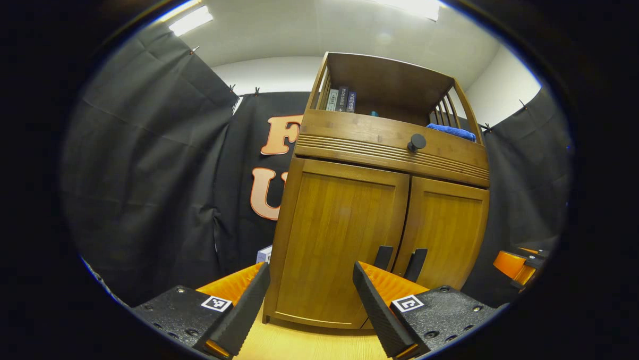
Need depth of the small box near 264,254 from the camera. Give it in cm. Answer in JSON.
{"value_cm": 58.4}
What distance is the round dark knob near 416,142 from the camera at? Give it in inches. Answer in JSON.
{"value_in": 13.2}
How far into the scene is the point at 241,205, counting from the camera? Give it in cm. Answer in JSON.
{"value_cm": 109.0}
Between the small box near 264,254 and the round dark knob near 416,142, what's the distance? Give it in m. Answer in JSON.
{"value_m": 0.661}
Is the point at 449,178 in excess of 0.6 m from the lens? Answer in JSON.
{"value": false}
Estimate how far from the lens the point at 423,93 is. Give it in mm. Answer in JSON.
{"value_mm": 661}
